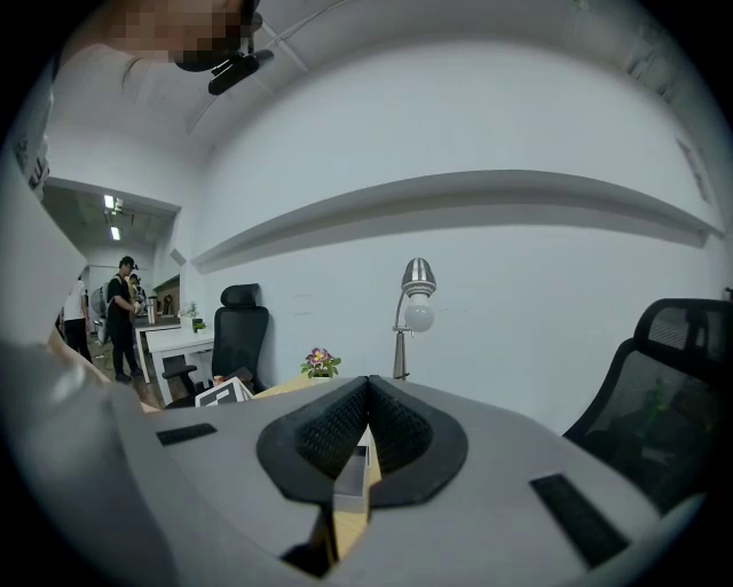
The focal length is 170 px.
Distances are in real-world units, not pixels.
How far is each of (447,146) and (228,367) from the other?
169.5cm

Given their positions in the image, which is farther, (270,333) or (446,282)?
(270,333)

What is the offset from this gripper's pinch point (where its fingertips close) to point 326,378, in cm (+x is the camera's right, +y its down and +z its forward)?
(-13.0, 23.5, 42.2)

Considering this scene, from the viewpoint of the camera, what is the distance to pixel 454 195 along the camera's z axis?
0.653 m

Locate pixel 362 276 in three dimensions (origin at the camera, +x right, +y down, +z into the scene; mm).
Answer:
(-29, -70, 810)

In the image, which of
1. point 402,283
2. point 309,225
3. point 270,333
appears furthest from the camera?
point 270,333

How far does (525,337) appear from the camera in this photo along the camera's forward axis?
551mm

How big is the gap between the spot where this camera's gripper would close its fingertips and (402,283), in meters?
0.222

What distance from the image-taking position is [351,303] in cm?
83.0

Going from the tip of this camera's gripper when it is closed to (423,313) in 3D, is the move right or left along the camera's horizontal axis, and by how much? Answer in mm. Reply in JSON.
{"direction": "right", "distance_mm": 91}

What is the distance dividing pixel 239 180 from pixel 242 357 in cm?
131.4

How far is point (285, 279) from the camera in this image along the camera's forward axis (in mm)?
996

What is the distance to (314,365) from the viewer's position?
1.677 feet

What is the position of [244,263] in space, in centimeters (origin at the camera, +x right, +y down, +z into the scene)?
(-97.1, -22.4, 117.9)

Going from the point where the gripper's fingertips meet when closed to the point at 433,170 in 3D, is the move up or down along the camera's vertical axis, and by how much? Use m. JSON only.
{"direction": "up", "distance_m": 0.501}

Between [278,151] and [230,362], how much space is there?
1428mm

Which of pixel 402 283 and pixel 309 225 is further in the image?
pixel 309 225

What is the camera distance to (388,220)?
764 mm

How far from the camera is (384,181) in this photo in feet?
1.998

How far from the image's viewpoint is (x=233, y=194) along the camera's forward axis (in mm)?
1061

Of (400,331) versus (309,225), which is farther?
(309,225)

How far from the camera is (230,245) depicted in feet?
3.823

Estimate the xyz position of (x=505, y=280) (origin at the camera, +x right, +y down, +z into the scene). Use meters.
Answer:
(0.547, -0.046, 0.586)

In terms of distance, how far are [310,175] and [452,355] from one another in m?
1.070

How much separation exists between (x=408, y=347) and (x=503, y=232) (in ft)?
2.090

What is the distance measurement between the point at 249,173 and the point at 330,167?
32.20 inches

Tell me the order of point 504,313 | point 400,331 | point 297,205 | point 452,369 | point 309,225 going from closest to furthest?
point 400,331
point 504,313
point 452,369
point 297,205
point 309,225
